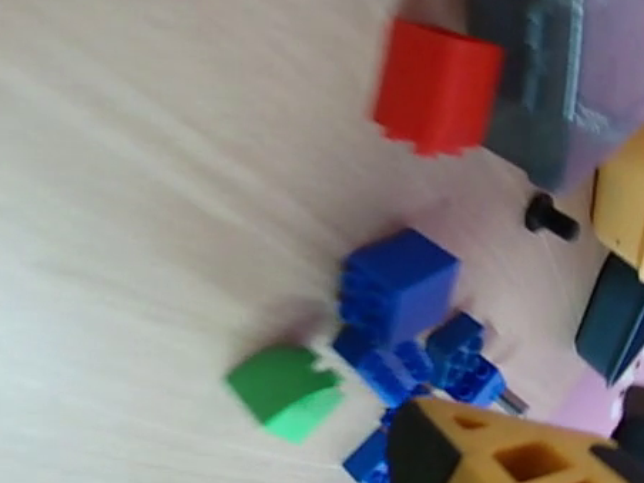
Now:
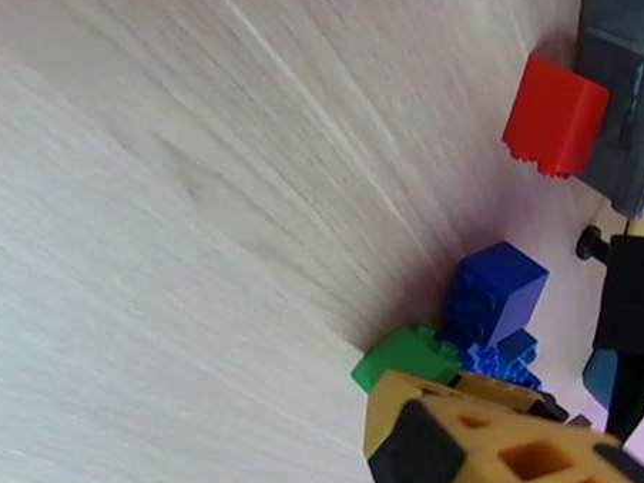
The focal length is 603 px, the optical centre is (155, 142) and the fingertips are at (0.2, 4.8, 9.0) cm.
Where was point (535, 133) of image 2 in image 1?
[407, 107]
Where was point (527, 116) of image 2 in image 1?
[394, 88]
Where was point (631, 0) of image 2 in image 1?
out of view
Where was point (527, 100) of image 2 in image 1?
[394, 69]
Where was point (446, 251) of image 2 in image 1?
[322, 249]
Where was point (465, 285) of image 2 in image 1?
[354, 283]
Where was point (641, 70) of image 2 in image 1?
[538, 18]
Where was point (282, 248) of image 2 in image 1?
[90, 268]
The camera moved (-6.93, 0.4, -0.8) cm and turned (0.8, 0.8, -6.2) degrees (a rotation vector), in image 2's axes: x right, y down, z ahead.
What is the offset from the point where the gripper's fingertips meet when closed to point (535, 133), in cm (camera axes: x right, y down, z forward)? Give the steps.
In image 1: (407, 107)
Lens distortion: too large to triangulate
Depth ~ 20.6 cm
Right of the camera ~ 15.4 cm
Down from the camera ~ -0.3 cm
From the fingertips = (right, down, depth) - fingertips = (15.4, -0.3, 20.6) - (0.2, 4.8, 9.0) = (15.2, -5.1, 11.6) cm
Is that point where the fingertips would close? no
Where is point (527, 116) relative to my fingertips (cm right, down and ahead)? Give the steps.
In image 1: (394, 88)
Lens distortion: too large to triangulate
Depth ~ 20.9 cm
Right of the camera ~ 15.2 cm
Down from the camera ~ -1.1 cm
From the fingertips = (right, down, depth) - fingertips = (15.2, -1.1, 20.9) - (0.2, 4.8, 9.0) = (15.0, -5.9, 11.9) cm
Is that point where the fingertips would close? no
